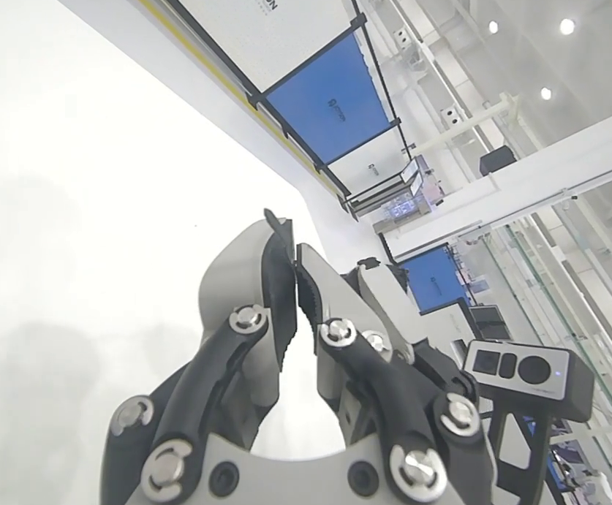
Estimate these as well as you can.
[request] Could you estimate how much farther the surface at column 611, row 445 is from the camera than the surface at column 497, row 199?
Options: 0.35 m | 0.61 m
[reply] 0.61 m
[request] The surface at column 60, row 90 vs the surface at column 281, row 30: is the first one farther from the camera?
Options: Yes | No
[reply] No
[request] Identify the one closer to the camera: the surface at column 456, row 61 or the surface at column 607, row 116.
Options: the surface at column 607, row 116 | the surface at column 456, row 61
[reply] the surface at column 607, row 116
[request] Tell me the distance from the viewpoint to the surface at column 224, row 73.
Options: 4.20 m | 2.30 m | 7.66 m | 1.26 m
[reply] 2.30 m
[request] What's the distance between the surface at column 611, row 445 and the surface at column 607, row 116?
Options: 4.29 m | 7.25 m
[reply] 4.29 m
